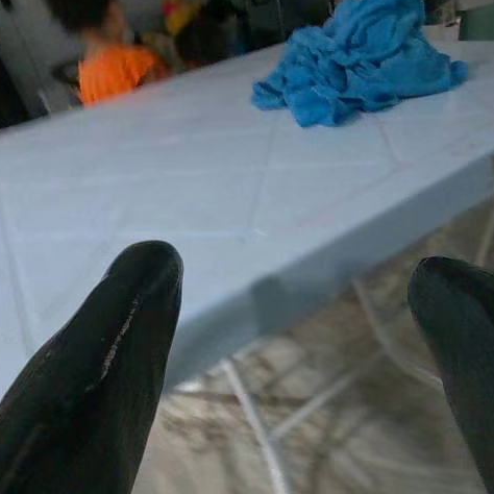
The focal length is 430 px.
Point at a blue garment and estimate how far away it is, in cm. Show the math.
Pixel: (363, 57)
Edge pixels: (252, 89), (424, 36)
Apparent size = sqrt((424 - 252)^2 + (89 - 36)^2) = 180 px
Physical size ≈ 21.7 cm
Distance = focal length * physical size / apparent size = 430 * 21.7 / 180 = 51.8 cm
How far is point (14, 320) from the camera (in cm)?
25.2
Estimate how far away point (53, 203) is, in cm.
42.1
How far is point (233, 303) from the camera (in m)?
0.234
